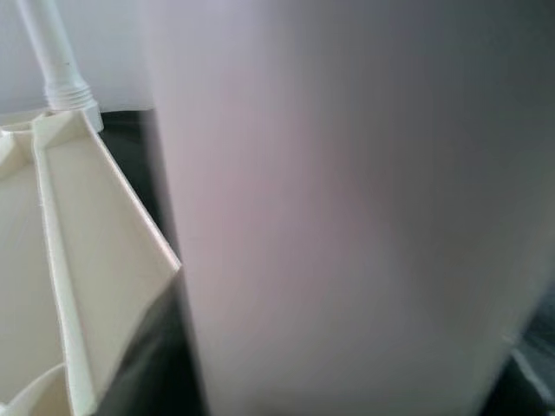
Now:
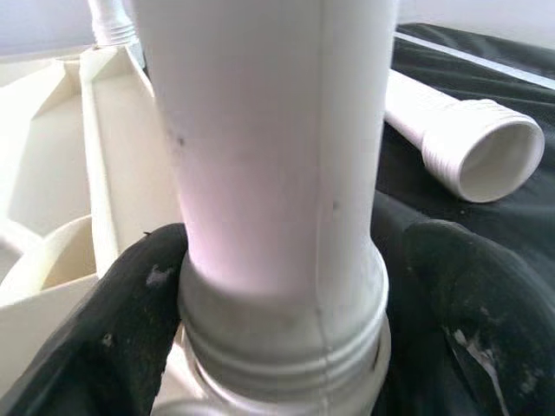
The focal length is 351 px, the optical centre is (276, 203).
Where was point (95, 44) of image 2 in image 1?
[48, 109]
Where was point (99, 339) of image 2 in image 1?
out of view
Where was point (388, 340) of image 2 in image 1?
out of view
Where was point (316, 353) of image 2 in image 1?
out of view
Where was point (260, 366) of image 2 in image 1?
out of view
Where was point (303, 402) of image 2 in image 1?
out of view
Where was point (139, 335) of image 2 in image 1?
out of view
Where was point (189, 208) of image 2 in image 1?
moved
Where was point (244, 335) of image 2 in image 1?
out of view
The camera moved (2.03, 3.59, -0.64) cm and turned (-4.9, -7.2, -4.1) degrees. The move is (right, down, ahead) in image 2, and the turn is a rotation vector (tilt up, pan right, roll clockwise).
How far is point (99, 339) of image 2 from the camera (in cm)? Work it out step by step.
Same point in image 1: out of view, so can't triangulate
Estimated depth ≈ 5.7 cm
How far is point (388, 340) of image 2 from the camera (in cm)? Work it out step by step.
Same point in image 1: out of view, so can't triangulate
Estimated depth ≈ 8.3 cm
